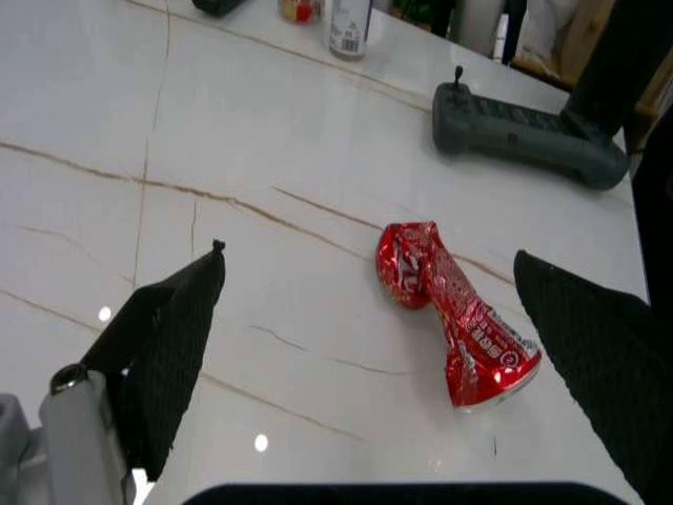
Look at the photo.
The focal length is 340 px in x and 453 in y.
what is distance of the point at (x=321, y=119) to the camera
Answer in centimeters. Just the number.
Answer: 39
How far does the camera sit from the point at (x=472, y=198), in centimeters? Just the number.
Answer: 35
how far the point at (x=344, y=368) from the point at (x=35, y=142)
Answer in centimeters. Just the number.
Answer: 32
Does the point at (x=84, y=297) fall at a range of less than 12 centimeters from the camera?
Answer: no
farther from camera: the point at (x=164, y=37) than the point at (x=344, y=368)?
Answer: yes
The point at (x=451, y=179) — depth, in centimeters? Just the number.
Answer: 37
Camera distance of the point at (x=35, y=142), in centimeters? Just the number.
Answer: 31
